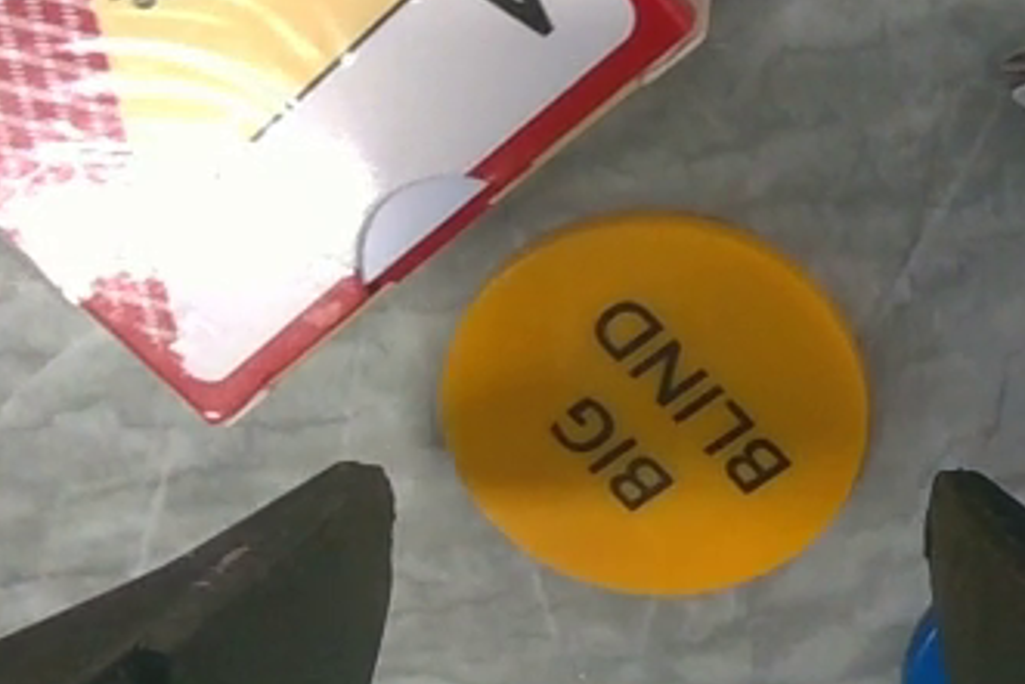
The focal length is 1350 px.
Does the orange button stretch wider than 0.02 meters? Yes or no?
Yes.

